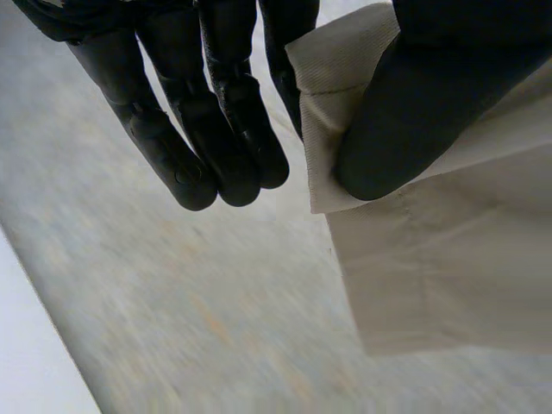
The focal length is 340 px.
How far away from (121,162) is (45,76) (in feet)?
0.99

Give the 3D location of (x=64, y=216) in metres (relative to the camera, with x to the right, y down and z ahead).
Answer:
(-0.416, 0.014, 0.658)

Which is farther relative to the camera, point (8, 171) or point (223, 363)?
point (8, 171)

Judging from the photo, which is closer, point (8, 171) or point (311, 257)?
point (311, 257)

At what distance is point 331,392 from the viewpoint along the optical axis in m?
0.51

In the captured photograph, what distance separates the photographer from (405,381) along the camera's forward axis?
19.18 inches

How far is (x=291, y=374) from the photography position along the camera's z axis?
1.713 feet

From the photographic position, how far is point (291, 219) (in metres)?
0.58

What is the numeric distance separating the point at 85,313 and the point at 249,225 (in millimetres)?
341

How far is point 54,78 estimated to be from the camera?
734 millimetres

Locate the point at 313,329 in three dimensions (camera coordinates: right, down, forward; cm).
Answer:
(5.8, 18.9, 53.1)

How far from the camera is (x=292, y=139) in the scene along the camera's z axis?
1.998 feet

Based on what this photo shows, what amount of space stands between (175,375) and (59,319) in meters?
0.25

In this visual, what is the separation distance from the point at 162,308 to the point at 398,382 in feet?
1.29

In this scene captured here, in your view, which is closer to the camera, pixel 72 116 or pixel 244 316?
pixel 244 316

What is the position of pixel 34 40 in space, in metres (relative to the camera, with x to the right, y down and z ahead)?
(-0.555, -0.387, 0.767)

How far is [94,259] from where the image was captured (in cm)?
62.7

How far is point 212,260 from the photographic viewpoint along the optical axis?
0.58m

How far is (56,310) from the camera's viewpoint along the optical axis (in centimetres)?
62.2

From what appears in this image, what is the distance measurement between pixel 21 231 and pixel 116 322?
28.4cm

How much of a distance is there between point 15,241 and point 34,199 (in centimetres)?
8.9
